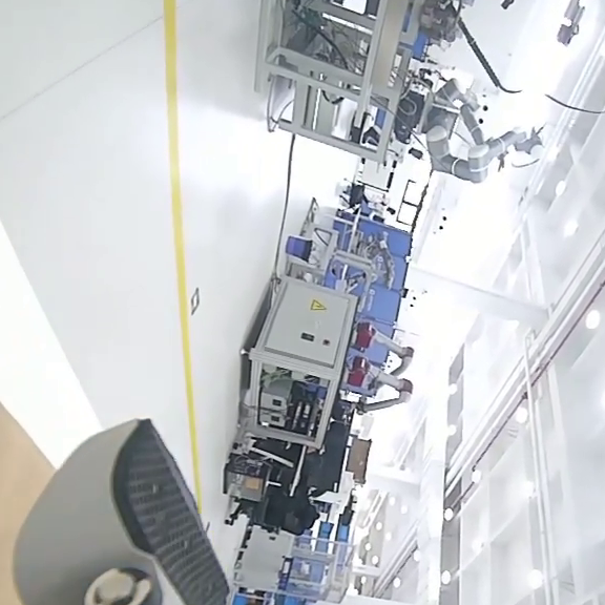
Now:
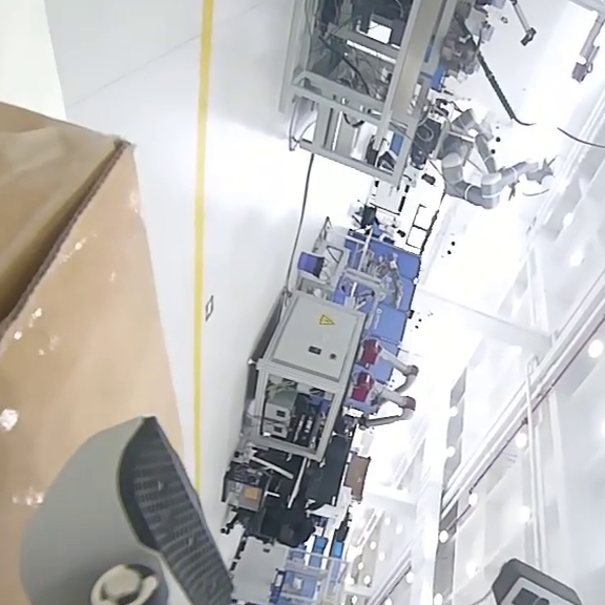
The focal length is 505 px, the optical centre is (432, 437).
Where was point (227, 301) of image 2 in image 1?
[214, 293]
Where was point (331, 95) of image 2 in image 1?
[308, 71]
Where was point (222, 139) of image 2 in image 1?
[196, 123]
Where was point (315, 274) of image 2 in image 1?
[304, 258]
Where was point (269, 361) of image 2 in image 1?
[262, 351]
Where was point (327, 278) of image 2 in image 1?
[316, 262]
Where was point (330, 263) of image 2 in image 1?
[319, 246]
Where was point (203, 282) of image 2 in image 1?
[186, 274]
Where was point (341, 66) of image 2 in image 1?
[317, 40]
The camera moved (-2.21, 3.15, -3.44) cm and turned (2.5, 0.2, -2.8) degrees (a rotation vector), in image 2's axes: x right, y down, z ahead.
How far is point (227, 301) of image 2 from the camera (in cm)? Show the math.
In image 1: (214, 293)
Lens distortion: small
Without the rotation = (214, 293) rotated by (-2.5, -0.2, 2.8) degrees = (221, 306)
Disparity in x = 221 - 227 = -6 px, too small to triangulate
Depth: about 330.8 cm
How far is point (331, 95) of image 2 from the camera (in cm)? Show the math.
In image 1: (308, 71)
Lens distortion: too large to triangulate
Depth: about 322.6 cm
